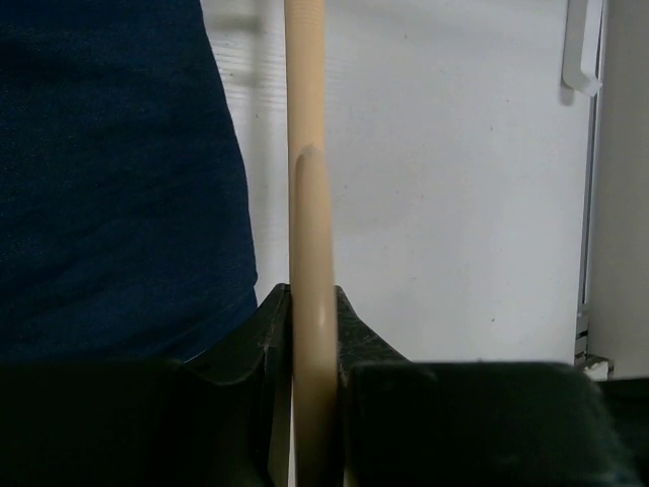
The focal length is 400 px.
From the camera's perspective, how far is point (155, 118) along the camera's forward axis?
183mm

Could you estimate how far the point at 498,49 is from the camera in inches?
14.35

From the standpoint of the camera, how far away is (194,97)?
19.4 centimetres

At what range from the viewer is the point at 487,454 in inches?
1.15

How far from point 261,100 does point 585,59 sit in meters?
0.364

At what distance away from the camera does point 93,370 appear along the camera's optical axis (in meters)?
0.034

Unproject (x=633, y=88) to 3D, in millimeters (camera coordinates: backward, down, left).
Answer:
(-481, -196, -374)

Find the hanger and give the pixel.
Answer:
(306, 203)

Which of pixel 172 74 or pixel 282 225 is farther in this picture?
pixel 282 225

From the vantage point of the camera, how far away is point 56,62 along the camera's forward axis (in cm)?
15.5

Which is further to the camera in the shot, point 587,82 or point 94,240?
point 587,82

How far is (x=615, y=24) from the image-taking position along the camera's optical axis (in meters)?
0.485

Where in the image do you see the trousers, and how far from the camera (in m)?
[113, 172], 0.175 m

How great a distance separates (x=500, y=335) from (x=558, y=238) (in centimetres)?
13.8

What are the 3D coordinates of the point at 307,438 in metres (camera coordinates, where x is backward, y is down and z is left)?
(-0.097, 0.046, 0.005)

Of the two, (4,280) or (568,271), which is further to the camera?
(568,271)

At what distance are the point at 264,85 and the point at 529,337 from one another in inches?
15.44

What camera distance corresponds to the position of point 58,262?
0.170 metres
